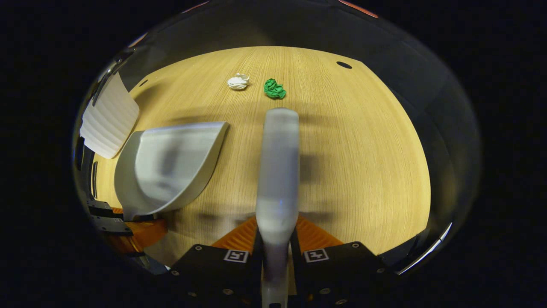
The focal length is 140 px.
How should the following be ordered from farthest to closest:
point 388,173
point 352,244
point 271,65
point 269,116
1. point 271,65
2. point 388,173
3. point 269,116
4. point 352,244

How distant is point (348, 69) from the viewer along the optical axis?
0.942ft

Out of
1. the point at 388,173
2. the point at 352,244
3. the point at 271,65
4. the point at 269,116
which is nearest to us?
the point at 352,244

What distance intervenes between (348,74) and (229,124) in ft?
1.159

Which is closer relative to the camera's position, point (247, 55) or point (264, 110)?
point (264, 110)

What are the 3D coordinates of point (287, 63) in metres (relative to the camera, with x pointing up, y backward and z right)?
(0.266, -0.266, 0.034)

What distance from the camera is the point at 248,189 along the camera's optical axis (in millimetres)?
154

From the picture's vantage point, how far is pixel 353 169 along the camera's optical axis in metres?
0.165

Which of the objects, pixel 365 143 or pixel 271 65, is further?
pixel 271 65

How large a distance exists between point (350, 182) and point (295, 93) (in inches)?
7.45

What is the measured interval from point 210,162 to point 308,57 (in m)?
0.408

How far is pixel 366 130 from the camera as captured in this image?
0.636 feet

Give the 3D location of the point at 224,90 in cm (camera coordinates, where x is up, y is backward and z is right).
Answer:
(14.1, -21.6, -9.3)

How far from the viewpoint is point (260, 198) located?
102 mm

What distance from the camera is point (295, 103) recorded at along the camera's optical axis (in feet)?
0.678

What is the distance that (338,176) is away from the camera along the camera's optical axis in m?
0.161

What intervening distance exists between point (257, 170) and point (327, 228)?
11.8 cm

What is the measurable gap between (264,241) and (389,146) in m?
0.256

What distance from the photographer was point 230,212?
141 mm

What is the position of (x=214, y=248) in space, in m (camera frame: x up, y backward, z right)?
(-0.071, -0.067, -0.041)

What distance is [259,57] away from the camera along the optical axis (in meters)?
0.279

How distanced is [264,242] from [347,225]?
11.1 cm
